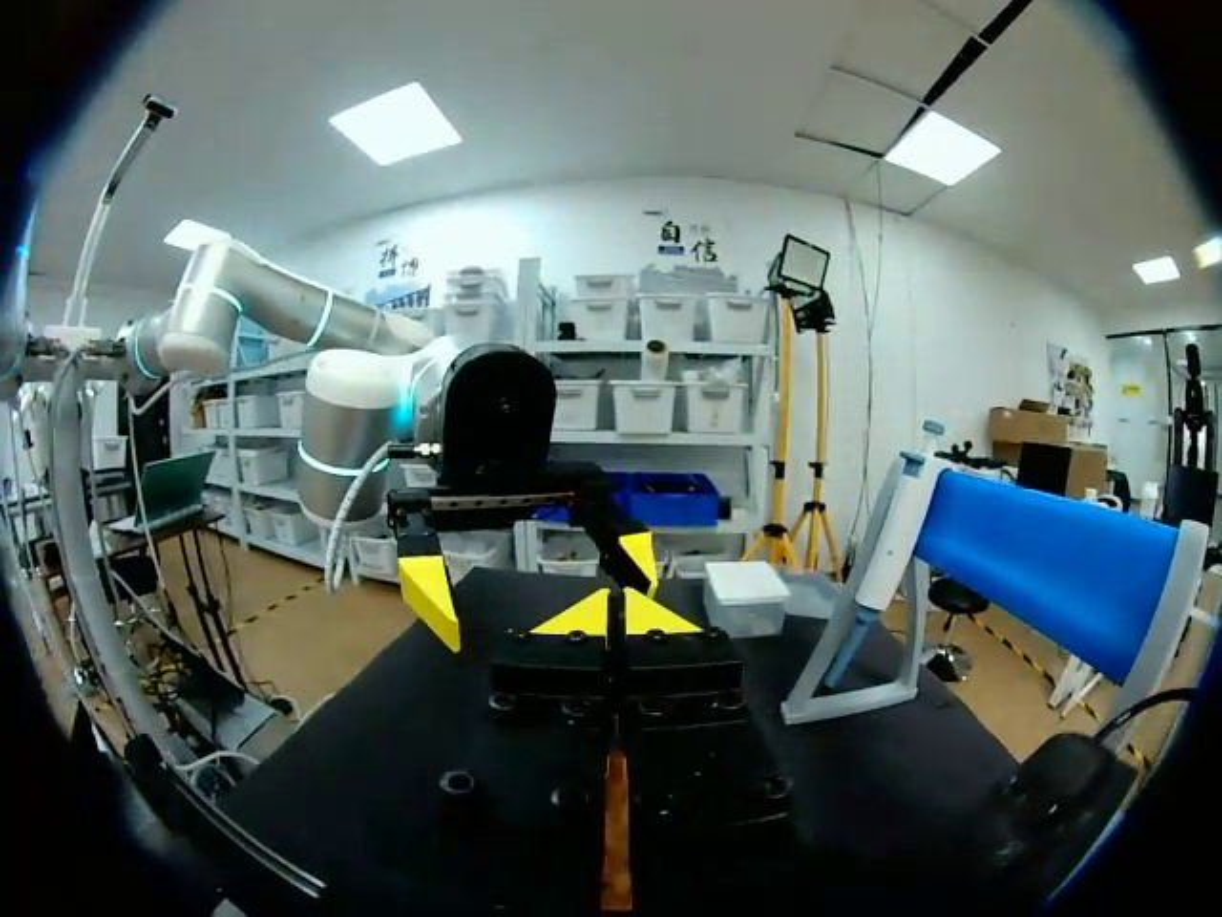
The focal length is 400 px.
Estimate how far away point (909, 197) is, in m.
1.86
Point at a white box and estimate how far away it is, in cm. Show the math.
Pixel: (642, 402)
Opposite edges: (615, 406), (674, 406)
Apparent size = 674 - 615 = 59 px
Real size ≈ 25.8 cm
Depth = focal length * real size / apparent size = 400 * 25.8 / 59 = 174.9 cm
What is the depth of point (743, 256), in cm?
222.4
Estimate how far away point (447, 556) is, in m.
1.88
